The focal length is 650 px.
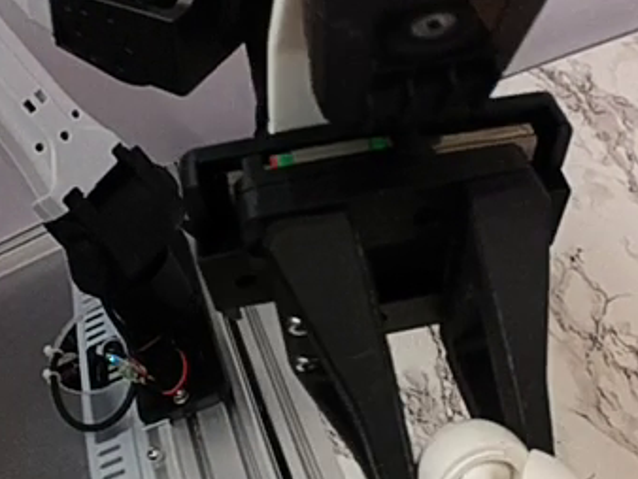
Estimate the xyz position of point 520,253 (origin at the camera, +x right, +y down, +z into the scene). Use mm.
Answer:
(45, 3, 140)

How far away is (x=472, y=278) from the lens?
0.15 m

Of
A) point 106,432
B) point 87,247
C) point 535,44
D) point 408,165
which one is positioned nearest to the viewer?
point 408,165

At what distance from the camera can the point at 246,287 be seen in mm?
177

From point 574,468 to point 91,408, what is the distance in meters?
0.34

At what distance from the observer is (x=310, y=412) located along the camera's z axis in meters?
0.42

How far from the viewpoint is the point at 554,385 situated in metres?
0.39

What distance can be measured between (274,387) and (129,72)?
0.27 metres

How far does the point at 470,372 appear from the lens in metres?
0.17

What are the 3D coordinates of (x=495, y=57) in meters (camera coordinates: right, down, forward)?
(0.030, -0.031, 0.106)

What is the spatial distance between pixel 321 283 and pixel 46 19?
18.5 centimetres

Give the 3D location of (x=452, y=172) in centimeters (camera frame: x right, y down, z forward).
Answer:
(3.1, -1.6, 14.8)

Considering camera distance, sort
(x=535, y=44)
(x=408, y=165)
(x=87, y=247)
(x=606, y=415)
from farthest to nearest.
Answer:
(x=535, y=44)
(x=87, y=247)
(x=606, y=415)
(x=408, y=165)

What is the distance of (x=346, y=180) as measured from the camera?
0.15 m

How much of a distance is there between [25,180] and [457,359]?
0.31m

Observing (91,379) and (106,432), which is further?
(91,379)

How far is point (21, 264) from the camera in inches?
24.45

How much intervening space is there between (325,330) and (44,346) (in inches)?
18.34

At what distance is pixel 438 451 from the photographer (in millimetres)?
122

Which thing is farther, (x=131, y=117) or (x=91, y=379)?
(x=131, y=117)

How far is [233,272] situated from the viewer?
0.17 meters

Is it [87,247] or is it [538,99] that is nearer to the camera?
[538,99]

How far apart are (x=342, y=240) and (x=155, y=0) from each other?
0.13 meters
